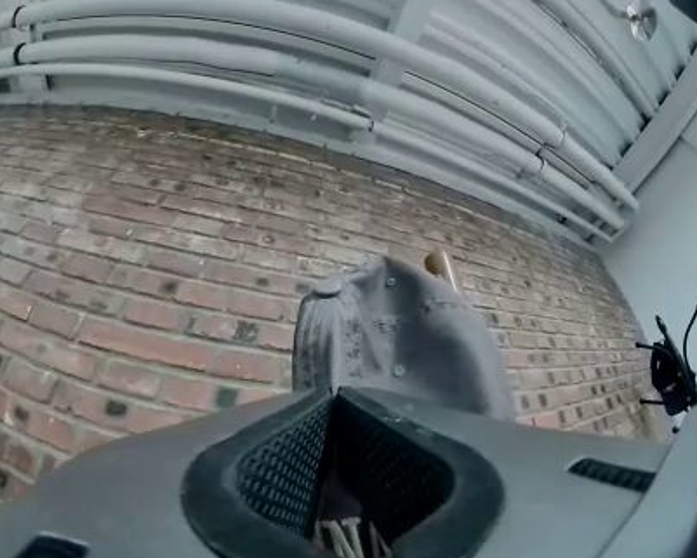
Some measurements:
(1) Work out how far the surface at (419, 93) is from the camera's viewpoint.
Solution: About 103.3 cm.
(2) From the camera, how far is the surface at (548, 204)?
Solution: 117.7 cm or so.
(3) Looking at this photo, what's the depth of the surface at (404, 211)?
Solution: Somewhere near 86.1 cm.
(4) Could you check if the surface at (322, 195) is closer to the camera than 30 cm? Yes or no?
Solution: no
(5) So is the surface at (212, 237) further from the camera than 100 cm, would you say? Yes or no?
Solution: no
